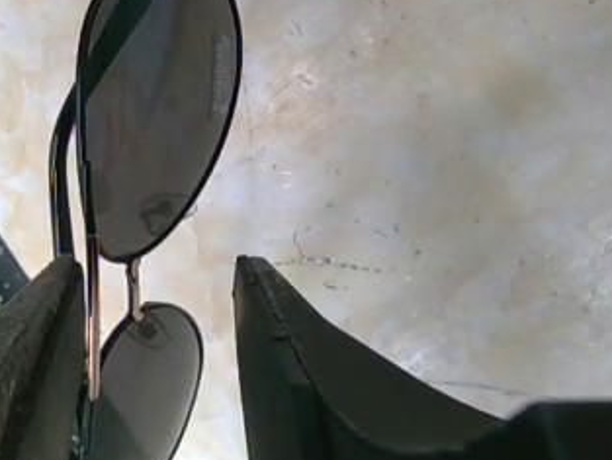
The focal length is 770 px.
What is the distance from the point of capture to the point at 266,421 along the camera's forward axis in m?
0.105

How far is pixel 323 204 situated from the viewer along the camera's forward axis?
0.764 feet

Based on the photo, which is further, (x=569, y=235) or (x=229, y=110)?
(x=569, y=235)

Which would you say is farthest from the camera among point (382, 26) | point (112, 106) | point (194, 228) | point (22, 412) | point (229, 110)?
point (194, 228)

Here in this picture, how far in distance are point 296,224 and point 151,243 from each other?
0.082m

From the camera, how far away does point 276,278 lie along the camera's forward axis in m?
0.132

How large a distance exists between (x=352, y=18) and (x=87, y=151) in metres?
0.107

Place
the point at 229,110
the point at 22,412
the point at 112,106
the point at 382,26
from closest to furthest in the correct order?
the point at 22,412 → the point at 112,106 → the point at 229,110 → the point at 382,26

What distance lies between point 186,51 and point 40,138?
0.121 meters

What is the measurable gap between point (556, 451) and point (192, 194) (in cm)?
13.5

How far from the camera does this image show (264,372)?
0.106 metres

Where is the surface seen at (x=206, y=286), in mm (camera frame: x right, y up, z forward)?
(-33, -18, 249)

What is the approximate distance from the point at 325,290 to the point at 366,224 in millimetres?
25

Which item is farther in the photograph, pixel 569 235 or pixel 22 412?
pixel 569 235

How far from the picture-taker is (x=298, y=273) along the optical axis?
0.789ft

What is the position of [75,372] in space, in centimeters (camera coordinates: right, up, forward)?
(-3.9, -2.4, 12.7)

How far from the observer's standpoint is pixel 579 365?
0.227m

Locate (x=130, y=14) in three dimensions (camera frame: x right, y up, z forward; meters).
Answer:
(-0.032, 0.040, 0.136)

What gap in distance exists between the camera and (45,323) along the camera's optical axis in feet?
0.340

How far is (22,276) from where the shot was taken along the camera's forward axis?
0.935 ft

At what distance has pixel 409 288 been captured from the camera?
0.233m

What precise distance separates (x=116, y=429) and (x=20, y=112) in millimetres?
126

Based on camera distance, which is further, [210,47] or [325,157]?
[325,157]
